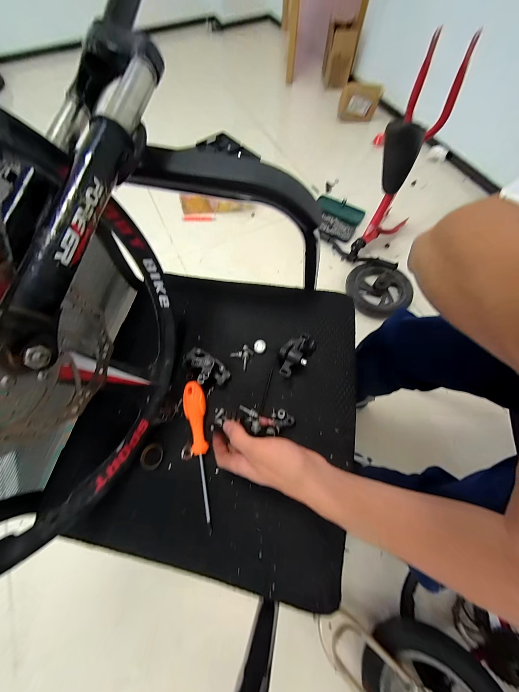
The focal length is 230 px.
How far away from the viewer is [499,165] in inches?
43.64

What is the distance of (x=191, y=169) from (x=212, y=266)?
0.839 m

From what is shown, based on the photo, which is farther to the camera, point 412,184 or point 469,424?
point 412,184

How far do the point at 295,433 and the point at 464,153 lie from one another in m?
1.647

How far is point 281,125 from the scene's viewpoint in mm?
1298

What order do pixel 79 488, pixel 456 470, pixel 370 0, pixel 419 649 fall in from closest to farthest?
pixel 79 488, pixel 419 649, pixel 456 470, pixel 370 0

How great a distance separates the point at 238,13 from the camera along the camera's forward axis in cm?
153.4

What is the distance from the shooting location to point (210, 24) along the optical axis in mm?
1634

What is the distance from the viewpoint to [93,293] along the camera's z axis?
448mm

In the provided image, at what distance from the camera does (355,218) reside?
1.124 meters

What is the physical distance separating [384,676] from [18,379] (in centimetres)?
95.9

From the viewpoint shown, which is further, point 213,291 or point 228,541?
point 213,291

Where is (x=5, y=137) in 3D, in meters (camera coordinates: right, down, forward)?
(-0.223, -0.184, 0.204)

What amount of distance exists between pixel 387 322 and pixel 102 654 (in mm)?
983

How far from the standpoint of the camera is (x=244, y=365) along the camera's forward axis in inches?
15.43

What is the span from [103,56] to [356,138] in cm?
167.7

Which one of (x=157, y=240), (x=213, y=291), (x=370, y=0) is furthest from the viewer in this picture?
(x=370, y=0)

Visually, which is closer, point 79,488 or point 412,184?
point 79,488

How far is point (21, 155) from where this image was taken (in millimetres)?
216

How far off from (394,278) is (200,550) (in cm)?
106.1

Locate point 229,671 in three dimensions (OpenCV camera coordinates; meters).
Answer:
(-0.076, 0.814, 0.578)

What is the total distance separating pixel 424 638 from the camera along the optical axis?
53.1 centimetres

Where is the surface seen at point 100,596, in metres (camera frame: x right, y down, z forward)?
(-0.443, 0.697, 0.644)
